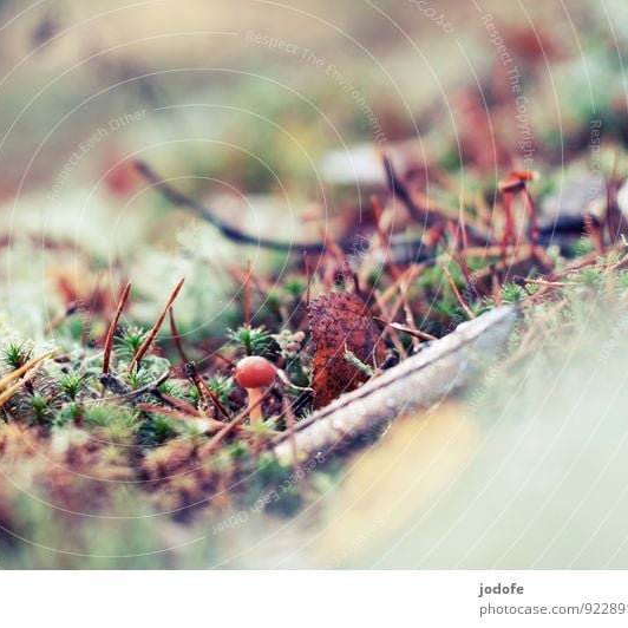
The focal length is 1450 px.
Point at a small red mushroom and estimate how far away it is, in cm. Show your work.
Location: (255, 383)
Edges: (254, 355), (256, 423)
Size in pixels = sqrt((256 - 254)^2 + (423 - 355)^2) = 68 px
Real size ≈ 1.9 cm
Depth = focal length * real size / size in pixels = 1450 * 1.9 / 68 = 40.5 cm
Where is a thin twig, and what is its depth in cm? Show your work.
Location: (217, 221)
Edges: (135, 167), (321, 252)
Size in pixels = sqrt((321 - 135)^2 + (252 - 167)^2) = 205 px
Real size ≈ 6.8 cm
Depth = focal length * real size / size in pixels = 1450 * 6.8 / 205 = 48.1 cm
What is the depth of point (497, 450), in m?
0.423
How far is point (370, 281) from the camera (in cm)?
44.6
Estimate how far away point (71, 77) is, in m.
0.491
